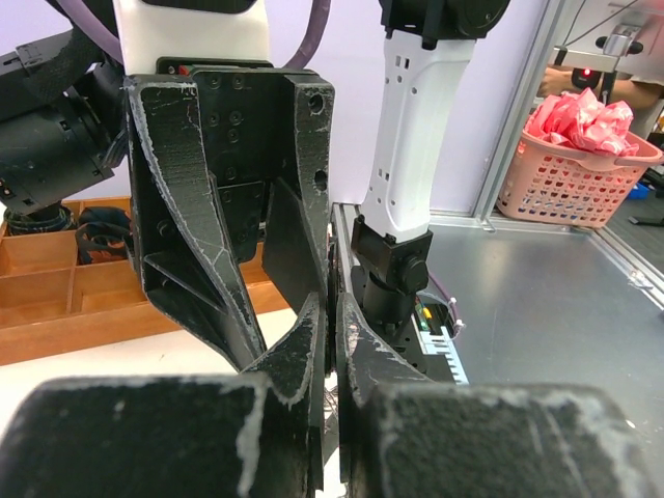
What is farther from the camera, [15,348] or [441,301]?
[441,301]

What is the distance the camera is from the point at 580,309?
60.6 centimetres

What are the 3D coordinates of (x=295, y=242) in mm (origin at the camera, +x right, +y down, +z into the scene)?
(-19, -3, 183)

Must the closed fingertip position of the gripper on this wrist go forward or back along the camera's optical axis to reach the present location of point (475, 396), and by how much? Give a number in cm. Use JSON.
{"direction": "back", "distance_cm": 11.7}

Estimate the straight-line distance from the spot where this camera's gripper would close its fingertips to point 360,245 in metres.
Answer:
0.315

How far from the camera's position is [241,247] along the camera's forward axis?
0.675 feet

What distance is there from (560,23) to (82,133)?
0.705m

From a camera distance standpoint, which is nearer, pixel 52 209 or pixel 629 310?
pixel 52 209

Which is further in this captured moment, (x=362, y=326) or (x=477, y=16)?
(x=477, y=16)

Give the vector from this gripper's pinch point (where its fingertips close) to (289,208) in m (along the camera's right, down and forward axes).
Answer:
(-0.019, -0.037, 0.031)

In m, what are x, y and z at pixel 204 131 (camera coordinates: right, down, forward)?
(-0.053, -0.046, 0.159)

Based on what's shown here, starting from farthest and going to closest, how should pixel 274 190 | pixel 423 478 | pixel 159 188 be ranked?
pixel 274 190
pixel 159 188
pixel 423 478

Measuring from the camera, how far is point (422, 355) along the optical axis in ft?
1.588

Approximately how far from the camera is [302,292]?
187 millimetres

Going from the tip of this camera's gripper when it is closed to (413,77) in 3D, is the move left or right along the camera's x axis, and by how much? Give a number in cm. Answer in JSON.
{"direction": "right", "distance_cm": 6.4}

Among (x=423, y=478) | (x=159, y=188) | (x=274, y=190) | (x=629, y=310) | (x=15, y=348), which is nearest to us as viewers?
(x=423, y=478)

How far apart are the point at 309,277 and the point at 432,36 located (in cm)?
23.0

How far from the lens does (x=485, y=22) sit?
0.305m

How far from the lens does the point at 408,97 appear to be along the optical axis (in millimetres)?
342

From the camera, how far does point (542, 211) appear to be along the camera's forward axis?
31.81 inches

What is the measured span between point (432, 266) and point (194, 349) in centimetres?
38.1

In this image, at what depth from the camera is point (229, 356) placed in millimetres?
166

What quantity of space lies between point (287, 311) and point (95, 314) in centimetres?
21.6

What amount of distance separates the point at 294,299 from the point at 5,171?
14.8 cm

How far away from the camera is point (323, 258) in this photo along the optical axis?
0.173 metres

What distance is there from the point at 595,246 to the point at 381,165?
60.2 centimetres

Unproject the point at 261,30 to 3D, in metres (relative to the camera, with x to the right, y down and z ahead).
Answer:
(-0.030, -0.087, 0.160)
